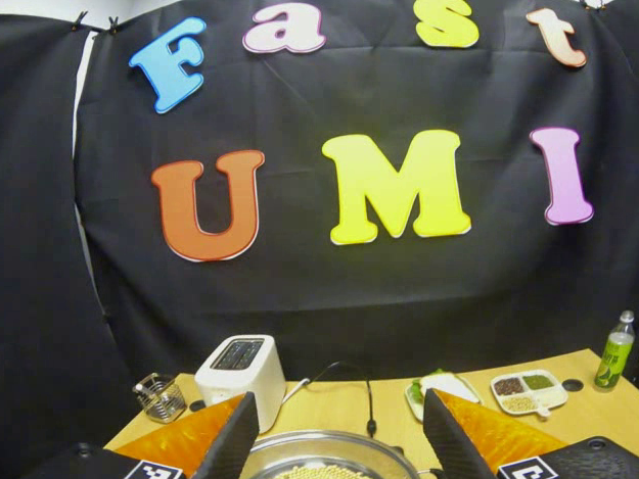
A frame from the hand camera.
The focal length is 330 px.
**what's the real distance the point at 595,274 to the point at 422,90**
0.727 m

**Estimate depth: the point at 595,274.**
0.655 m

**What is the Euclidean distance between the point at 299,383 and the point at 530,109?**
0.974 m

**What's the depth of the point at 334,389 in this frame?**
0.659 m

